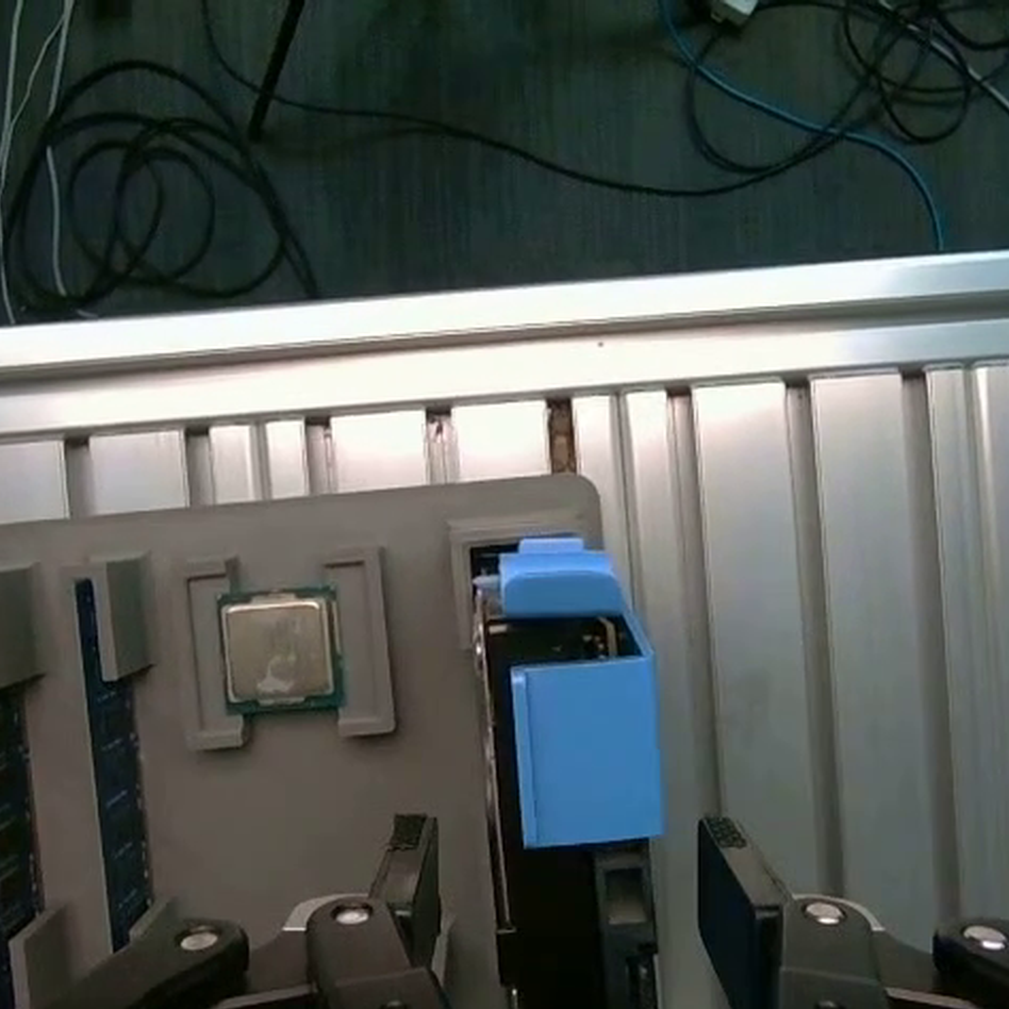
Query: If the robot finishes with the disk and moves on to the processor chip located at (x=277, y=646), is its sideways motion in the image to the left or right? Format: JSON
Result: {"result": "left"}
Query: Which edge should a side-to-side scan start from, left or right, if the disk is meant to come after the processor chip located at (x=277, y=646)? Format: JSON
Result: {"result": "left"}
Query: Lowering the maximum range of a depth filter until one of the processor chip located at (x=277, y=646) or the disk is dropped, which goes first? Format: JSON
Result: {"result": "the processor chip"}
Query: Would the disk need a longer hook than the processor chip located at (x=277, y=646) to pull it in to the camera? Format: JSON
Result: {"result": "no"}
